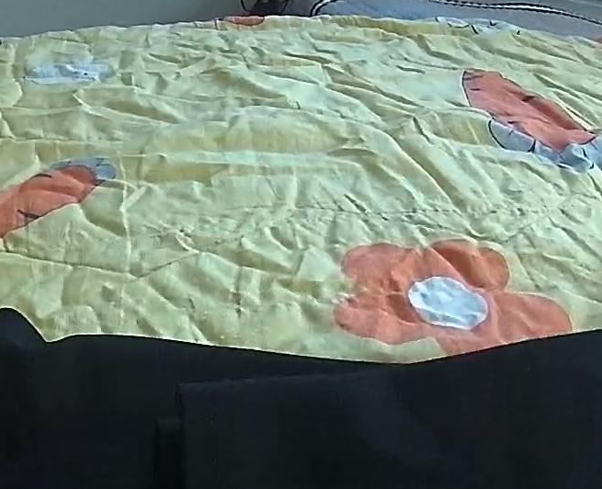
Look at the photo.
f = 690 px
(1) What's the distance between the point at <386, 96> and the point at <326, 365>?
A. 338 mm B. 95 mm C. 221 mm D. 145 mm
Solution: A. 338 mm
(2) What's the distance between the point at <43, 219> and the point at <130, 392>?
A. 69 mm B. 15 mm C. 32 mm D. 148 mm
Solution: D. 148 mm
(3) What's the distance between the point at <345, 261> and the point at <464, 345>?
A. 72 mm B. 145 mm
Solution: A. 72 mm
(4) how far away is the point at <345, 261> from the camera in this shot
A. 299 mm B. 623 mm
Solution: A. 299 mm
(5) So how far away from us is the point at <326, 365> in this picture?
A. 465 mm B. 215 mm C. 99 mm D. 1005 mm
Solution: B. 215 mm
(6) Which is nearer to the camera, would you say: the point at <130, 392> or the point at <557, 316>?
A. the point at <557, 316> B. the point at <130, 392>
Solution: B. the point at <130, 392>
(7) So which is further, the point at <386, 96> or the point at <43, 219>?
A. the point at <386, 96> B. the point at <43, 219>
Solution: A. the point at <386, 96>
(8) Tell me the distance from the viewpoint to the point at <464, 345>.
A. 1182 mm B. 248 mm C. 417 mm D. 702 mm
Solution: B. 248 mm
